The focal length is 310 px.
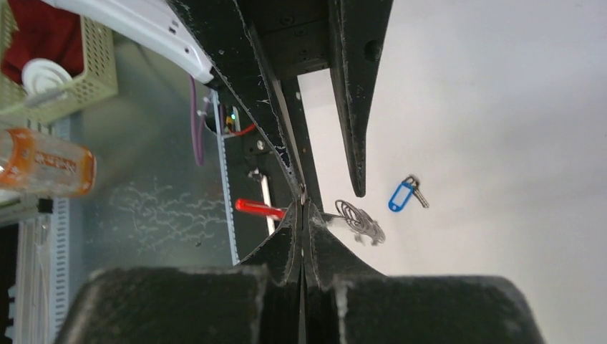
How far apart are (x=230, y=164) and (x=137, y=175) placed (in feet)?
0.63

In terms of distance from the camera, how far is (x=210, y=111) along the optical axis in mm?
578

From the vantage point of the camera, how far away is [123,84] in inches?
25.26

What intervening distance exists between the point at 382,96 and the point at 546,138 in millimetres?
245

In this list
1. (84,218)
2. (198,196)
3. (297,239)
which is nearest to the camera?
(297,239)

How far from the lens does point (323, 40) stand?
0.501ft

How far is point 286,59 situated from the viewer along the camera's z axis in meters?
0.16

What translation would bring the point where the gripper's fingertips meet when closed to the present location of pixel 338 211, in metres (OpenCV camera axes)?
(0.052, 0.046, 0.339)

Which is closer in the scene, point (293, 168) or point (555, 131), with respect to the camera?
point (293, 168)

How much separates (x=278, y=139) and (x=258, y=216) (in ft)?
1.26

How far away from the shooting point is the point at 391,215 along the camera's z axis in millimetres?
469

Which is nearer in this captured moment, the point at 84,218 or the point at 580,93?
the point at 580,93

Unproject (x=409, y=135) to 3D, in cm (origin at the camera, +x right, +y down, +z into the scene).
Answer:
(16.4, -5.7, 48.8)

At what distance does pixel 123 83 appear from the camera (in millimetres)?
642

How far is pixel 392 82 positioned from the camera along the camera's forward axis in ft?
1.68

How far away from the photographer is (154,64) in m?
0.63

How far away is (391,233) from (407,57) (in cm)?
29.1

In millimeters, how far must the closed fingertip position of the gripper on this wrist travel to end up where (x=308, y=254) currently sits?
65

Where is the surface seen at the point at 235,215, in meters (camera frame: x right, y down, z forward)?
(-0.118, 0.073, 0.521)

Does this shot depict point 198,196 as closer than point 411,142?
No

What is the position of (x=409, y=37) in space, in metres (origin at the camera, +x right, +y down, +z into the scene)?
(0.175, -0.229, 0.523)

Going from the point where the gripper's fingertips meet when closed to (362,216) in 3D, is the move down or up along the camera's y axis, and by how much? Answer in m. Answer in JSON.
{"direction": "down", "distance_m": 0.052}

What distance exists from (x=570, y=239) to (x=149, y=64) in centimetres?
78.2

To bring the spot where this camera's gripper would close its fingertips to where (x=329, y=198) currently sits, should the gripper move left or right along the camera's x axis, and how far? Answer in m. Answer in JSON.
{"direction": "right", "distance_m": 0.039}

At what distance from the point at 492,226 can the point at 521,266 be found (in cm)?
6.3

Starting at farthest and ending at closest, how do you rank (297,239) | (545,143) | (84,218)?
(84,218) → (545,143) → (297,239)

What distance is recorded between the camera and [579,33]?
462 mm
